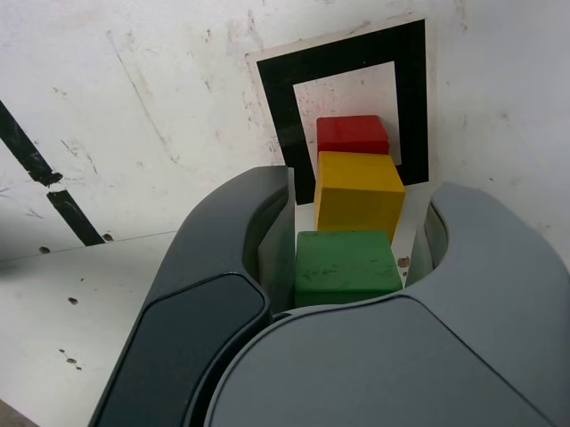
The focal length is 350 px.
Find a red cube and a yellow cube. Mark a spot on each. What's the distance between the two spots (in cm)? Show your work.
Red cube: pixel (354, 135), depth ~ 20.0 cm
Yellow cube: pixel (358, 194), depth ~ 16.5 cm
Difference across the image ~ 3.6 cm
Depth difference = 20.0 - 16.5 = 3.5 cm
Distance = sqrt(difference across the image**2 + depth difference**2) = sqrt(3.6**2 + 3.5**2) = 5.0 cm
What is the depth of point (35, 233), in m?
0.30
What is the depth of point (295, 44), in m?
0.20
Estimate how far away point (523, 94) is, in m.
0.21
